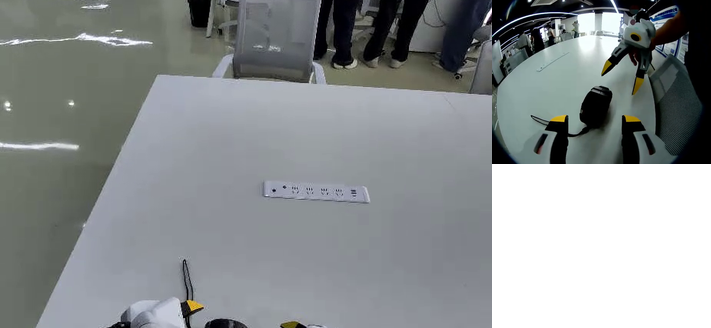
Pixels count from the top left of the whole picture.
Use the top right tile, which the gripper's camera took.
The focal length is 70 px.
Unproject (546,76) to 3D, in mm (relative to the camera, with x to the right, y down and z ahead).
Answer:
(-257, -30, 282)

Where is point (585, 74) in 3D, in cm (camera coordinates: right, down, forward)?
(-5.6, -3.4, 30.2)

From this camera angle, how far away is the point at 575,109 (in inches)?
7.20

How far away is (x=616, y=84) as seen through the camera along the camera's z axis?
0.26 metres

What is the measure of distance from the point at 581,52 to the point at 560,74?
0.30 meters

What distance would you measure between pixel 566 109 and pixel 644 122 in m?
0.23

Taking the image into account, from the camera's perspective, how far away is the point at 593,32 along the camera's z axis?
4747mm

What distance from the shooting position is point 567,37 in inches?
71.52

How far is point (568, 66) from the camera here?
0.35 metres

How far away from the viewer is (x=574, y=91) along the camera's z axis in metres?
0.23

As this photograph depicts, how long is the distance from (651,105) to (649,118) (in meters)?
0.06

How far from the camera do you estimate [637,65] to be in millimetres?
406

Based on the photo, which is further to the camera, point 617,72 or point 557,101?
point 617,72

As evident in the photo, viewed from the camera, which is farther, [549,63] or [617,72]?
[549,63]

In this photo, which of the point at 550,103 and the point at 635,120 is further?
the point at 550,103

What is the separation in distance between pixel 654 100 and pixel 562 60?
0.56m

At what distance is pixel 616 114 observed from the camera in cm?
17.8
